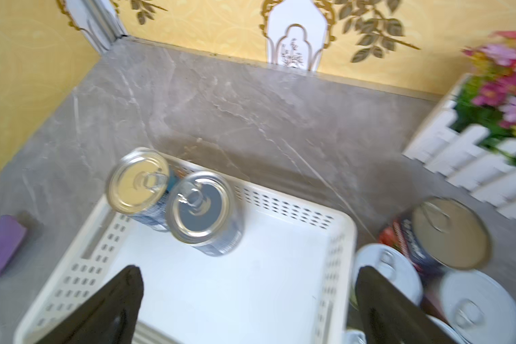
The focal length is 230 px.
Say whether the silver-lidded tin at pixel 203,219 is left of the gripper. yes
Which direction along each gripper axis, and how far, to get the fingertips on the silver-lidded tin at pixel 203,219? 5.2 cm left; 10.4 cm down; 14.5 cm forward
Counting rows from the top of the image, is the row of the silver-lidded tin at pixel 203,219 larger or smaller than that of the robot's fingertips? smaller
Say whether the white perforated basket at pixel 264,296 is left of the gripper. no
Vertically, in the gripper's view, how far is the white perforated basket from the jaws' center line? 23.1 cm down
